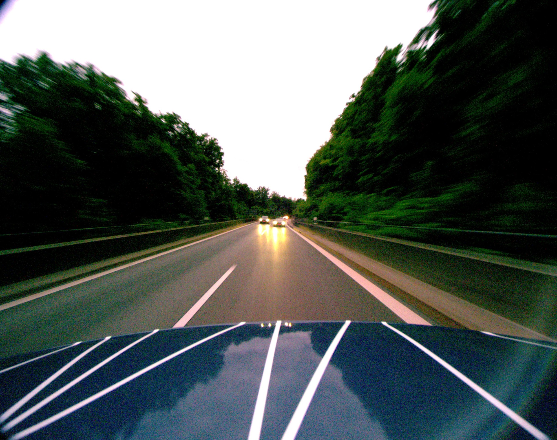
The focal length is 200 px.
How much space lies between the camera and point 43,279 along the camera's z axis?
524 centimetres

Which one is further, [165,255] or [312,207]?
[312,207]

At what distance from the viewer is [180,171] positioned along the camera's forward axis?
32.3 meters

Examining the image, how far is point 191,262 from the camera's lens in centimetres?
783

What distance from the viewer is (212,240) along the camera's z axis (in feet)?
47.5

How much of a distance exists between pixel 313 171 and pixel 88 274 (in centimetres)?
5954

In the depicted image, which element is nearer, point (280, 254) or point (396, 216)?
point (280, 254)

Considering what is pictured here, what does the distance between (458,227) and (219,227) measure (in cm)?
1823

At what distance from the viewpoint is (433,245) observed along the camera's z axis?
11509 millimetres

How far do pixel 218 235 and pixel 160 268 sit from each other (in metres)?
11.0

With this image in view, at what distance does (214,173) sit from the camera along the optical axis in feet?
184

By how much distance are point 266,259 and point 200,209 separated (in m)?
27.3

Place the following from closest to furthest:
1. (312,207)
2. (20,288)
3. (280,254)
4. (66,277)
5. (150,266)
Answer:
1. (20,288)
2. (66,277)
3. (150,266)
4. (280,254)
5. (312,207)

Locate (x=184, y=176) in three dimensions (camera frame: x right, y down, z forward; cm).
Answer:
(-1551, -717, 3374)

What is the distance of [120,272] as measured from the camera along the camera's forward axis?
21.5 ft

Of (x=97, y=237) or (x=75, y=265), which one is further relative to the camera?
(x=97, y=237)

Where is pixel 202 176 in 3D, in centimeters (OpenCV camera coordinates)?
(-1731, -976, 4625)

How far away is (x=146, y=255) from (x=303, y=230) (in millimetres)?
16219

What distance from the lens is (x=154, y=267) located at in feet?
23.3

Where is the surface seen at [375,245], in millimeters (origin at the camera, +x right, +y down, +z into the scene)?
(2934, 772, 6189)

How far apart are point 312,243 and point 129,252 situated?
9184 mm

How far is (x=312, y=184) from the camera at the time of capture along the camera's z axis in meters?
56.7

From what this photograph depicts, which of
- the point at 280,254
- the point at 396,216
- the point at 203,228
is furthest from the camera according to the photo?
the point at 203,228
